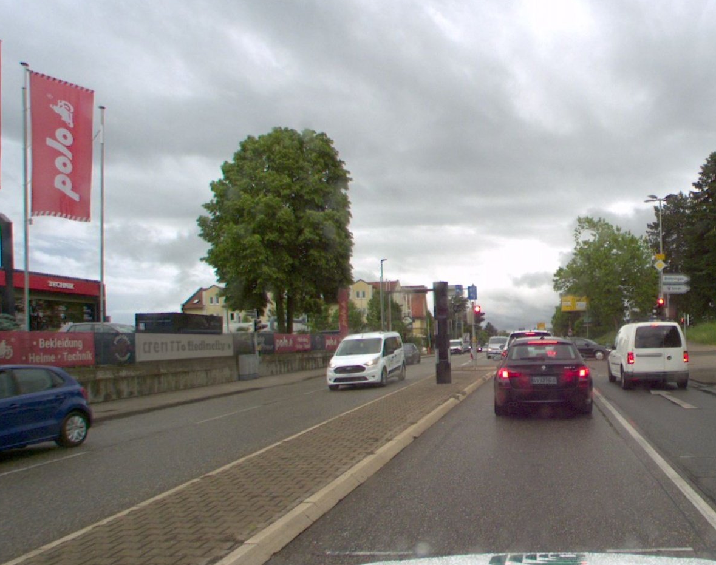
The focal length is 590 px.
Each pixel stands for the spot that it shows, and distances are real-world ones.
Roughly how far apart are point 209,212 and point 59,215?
1110 inches

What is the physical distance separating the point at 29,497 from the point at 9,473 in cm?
238

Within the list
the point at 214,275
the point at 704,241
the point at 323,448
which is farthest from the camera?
the point at 704,241

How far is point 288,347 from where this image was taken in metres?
33.4

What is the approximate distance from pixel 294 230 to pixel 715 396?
36.1m

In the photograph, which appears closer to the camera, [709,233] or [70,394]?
[70,394]

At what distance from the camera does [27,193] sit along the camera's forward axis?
755 inches

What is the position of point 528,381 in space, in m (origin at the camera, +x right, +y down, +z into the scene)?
(2.92, 1.67, 9.75)

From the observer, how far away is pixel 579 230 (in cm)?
5770

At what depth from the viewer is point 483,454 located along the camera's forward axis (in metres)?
7.31

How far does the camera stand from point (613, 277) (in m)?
52.8

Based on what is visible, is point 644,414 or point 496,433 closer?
point 496,433

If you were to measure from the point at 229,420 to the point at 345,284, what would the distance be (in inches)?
1361

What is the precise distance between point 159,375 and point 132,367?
799mm

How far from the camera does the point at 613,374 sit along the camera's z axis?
53.1 ft

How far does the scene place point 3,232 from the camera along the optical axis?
132 ft

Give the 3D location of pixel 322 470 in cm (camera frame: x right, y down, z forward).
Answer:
(-32, 198, 651)

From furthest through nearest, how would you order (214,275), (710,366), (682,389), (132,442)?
(214,275), (710,366), (682,389), (132,442)

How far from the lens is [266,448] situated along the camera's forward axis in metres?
8.18

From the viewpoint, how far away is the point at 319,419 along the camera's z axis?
11913 mm

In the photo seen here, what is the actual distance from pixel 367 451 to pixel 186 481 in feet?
6.49

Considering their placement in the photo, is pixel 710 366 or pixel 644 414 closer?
pixel 644 414

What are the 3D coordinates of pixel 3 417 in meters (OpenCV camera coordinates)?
(-4.80, 1.96, 10.13)
